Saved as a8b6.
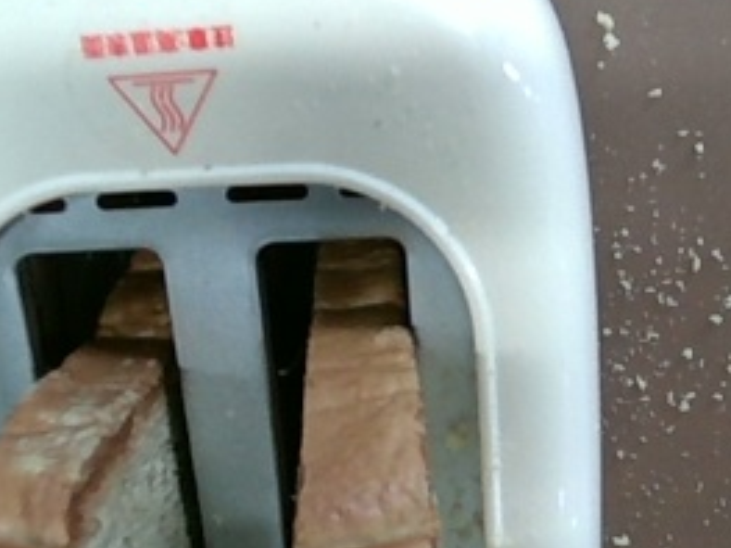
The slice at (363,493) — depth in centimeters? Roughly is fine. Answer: Somewhere near 14 cm.
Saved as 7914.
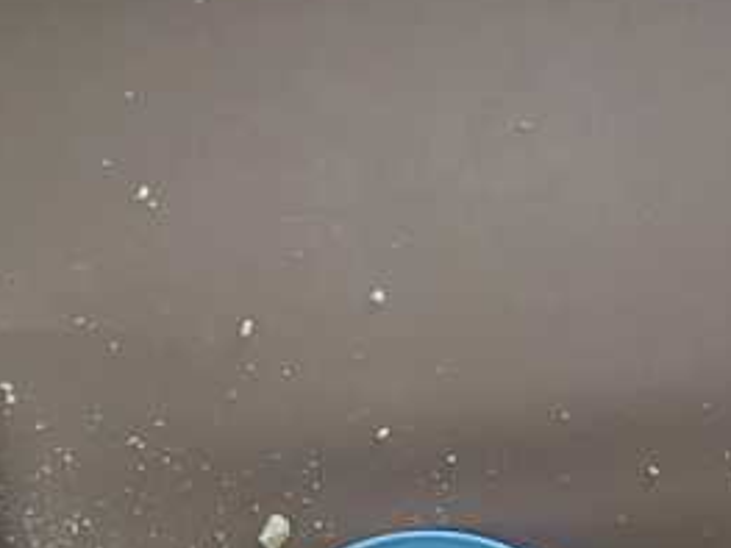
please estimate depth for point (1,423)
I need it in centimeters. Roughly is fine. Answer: Estimated at 57 cm.
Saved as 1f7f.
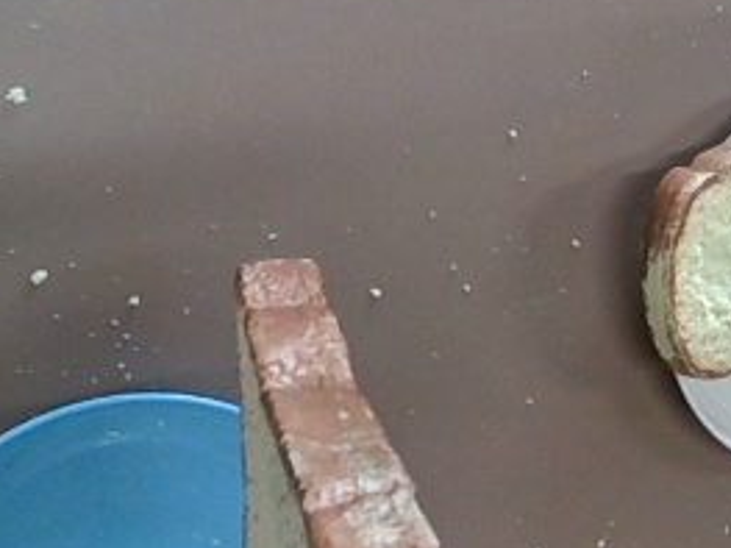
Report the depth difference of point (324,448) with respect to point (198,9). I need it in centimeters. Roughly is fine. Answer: Approximately -25 cm.
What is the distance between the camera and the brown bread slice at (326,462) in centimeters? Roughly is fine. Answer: About 17 cm.
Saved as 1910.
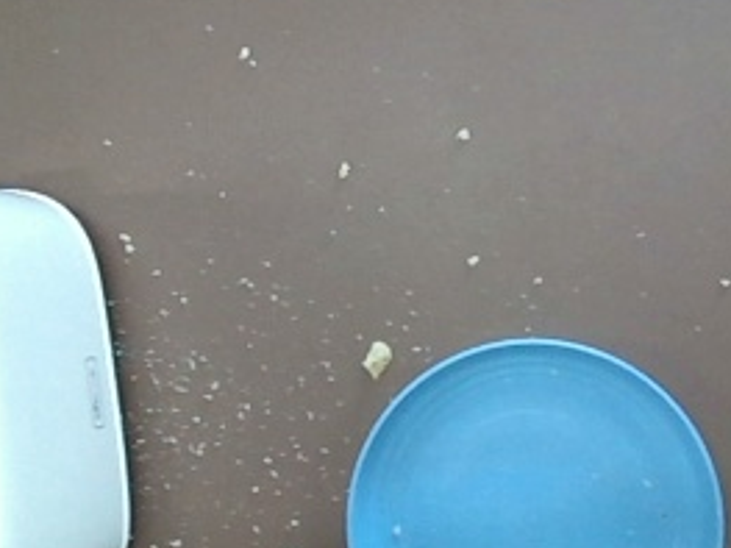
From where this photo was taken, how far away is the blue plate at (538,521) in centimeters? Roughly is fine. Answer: About 58 cm.
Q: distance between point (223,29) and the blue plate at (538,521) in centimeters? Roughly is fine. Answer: Just about 32 cm.
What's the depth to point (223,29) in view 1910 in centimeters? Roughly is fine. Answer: 61 cm, roughly.
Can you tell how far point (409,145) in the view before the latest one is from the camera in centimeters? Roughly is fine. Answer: That's 46 cm.
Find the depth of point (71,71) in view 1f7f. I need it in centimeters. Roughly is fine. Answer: 41 cm from the camera.
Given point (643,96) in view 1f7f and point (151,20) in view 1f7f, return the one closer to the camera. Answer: Point (151,20) in view 1f7f is nearer the lens.
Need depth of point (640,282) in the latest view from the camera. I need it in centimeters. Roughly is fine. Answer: Close to 58 cm.
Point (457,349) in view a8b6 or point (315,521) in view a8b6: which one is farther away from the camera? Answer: It would be point (457,349) in view a8b6.
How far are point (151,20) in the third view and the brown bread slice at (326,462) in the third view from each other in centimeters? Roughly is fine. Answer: Close to 29 cm.
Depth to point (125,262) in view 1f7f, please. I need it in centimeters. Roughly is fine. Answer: It's roughly 43 cm from the lens.
